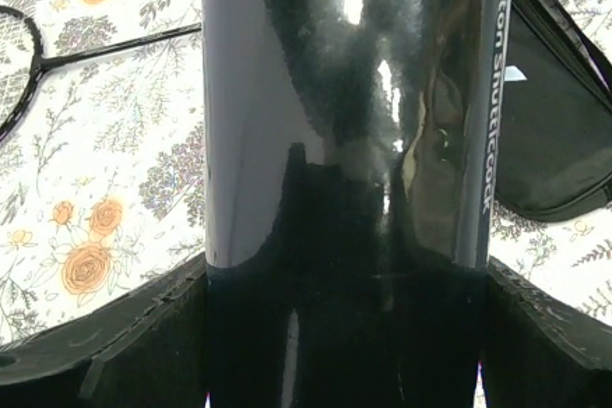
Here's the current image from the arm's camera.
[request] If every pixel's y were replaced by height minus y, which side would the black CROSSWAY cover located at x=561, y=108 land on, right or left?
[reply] right
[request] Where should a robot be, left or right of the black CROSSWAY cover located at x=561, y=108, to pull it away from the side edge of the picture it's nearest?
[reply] left
